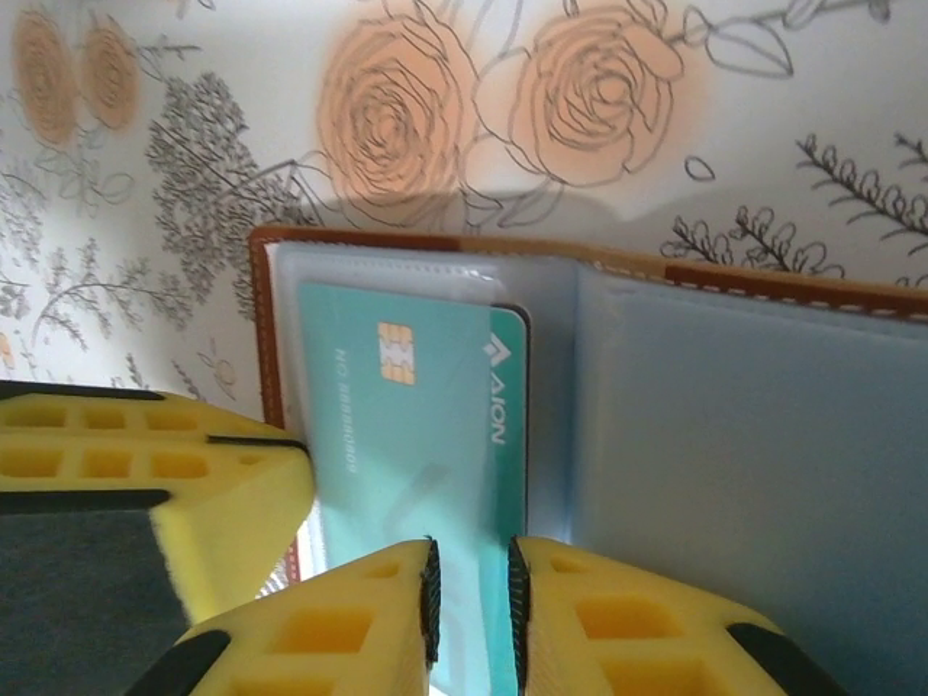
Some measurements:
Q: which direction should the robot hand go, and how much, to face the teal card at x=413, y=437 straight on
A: Left 0.011 m, up 0.012 m.
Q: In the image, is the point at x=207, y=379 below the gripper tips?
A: No.
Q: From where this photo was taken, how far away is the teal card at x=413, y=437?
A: About 0.106 m.
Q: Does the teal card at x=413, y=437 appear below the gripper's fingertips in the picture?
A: No.
